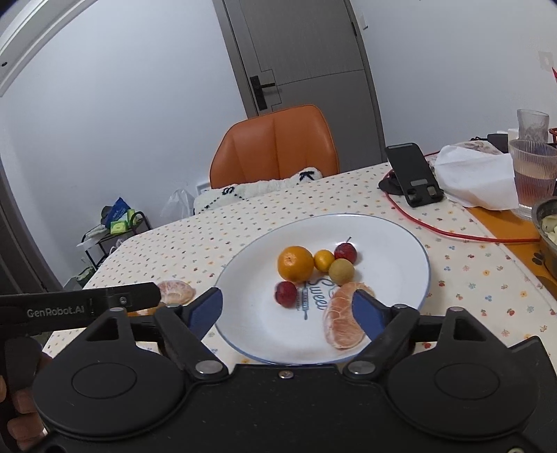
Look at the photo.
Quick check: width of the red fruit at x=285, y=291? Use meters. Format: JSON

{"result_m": 0.020}

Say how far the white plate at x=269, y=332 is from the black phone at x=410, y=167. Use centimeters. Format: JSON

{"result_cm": 32.5}

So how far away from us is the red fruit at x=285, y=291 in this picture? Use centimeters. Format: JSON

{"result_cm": 23.8}

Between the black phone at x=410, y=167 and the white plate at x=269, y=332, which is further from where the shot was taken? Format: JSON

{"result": "black phone"}

